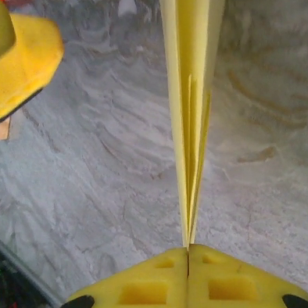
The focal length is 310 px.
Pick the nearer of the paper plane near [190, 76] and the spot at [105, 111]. The paper plane near [190, 76]
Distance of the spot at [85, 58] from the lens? 27.0 cm
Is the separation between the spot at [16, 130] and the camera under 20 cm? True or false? False
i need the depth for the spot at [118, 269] 26.6 cm
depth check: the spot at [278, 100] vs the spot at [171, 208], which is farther The spot at [171, 208]
